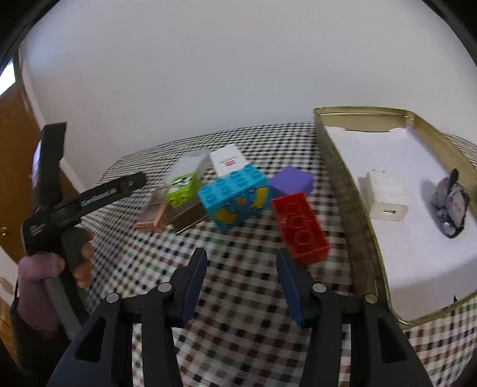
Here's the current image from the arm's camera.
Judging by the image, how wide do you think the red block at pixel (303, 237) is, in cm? 2.9 cm
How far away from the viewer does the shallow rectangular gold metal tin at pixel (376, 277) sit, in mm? 69 mm
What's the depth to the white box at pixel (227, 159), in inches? 8.4 in
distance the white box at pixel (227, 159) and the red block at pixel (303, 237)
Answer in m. 0.132 m
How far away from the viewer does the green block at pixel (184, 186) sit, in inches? 7.5 in
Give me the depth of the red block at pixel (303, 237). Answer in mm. 123 mm
